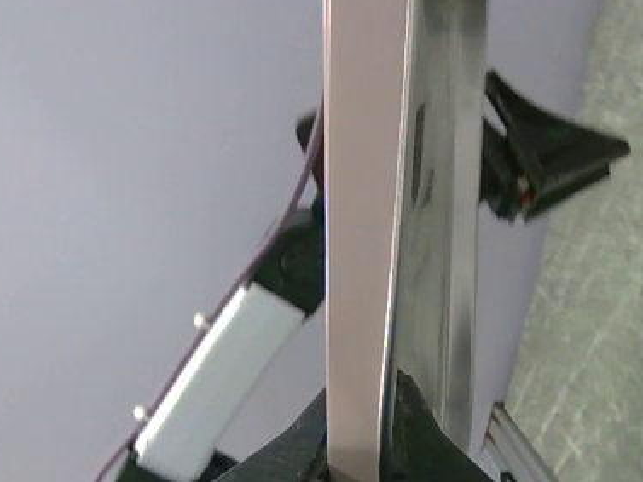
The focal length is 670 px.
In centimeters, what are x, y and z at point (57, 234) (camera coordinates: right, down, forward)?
(-30.5, -0.6, 81.9)

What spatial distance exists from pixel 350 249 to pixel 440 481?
1.26 inches

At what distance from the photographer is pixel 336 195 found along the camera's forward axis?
0.088 meters

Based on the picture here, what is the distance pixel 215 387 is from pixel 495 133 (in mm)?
293

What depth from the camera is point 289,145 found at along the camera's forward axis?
0.815 meters

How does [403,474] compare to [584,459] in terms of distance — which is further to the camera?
[584,459]

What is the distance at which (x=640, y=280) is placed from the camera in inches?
24.20

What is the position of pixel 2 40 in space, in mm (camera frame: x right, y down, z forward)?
(-337, -212, 774)

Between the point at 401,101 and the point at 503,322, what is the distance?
2.741 feet

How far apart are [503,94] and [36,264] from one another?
1.924 ft

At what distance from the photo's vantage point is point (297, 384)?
0.874m

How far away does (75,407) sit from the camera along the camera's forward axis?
86.3cm

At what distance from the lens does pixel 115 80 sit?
79.0 centimetres

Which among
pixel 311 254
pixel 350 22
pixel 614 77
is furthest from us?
pixel 614 77

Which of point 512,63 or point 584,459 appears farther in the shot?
point 512,63

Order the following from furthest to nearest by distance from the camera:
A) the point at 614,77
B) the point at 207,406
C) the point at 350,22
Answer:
the point at 614,77
the point at 207,406
the point at 350,22

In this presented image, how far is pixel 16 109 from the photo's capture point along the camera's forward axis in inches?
31.05

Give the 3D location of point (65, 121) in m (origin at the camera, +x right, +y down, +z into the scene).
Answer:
(-0.283, -0.131, 0.795)

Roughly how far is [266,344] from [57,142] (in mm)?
417

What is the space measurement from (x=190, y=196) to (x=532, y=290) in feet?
1.469

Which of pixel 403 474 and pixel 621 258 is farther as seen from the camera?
pixel 621 258

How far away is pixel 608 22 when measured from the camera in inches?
30.09

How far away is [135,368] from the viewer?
0.858 meters
